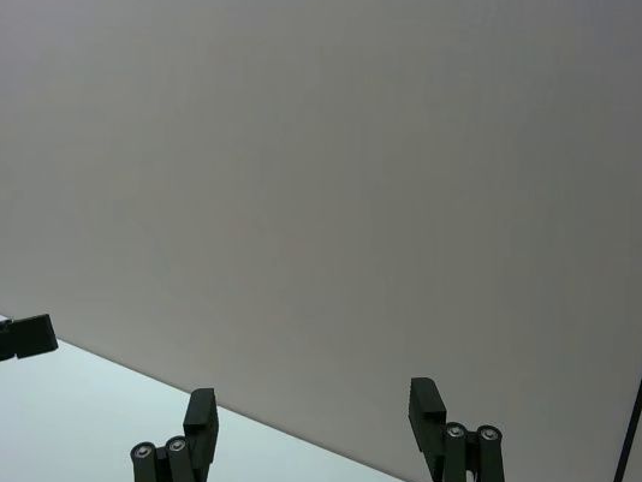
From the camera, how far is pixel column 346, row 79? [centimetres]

About 32.4 cm

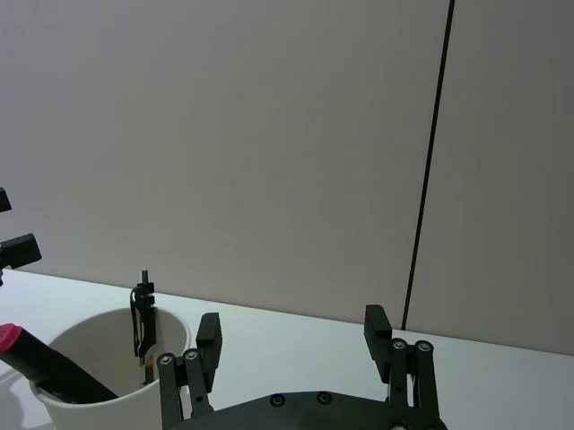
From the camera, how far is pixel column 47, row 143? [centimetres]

About 45.2 cm

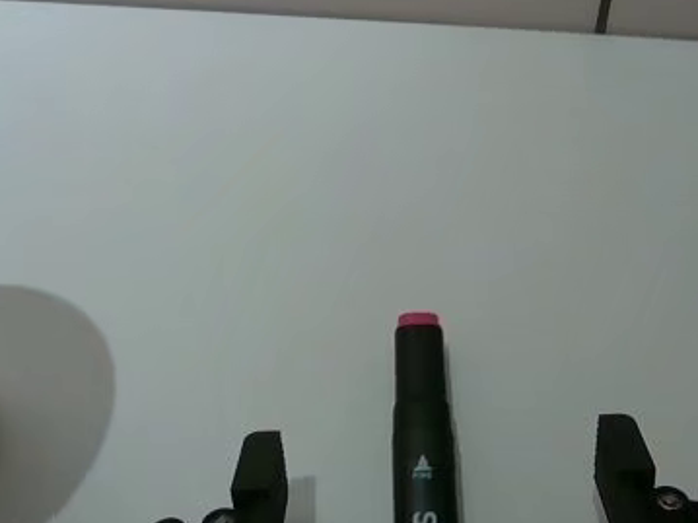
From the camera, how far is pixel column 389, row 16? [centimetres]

About 34.5 cm

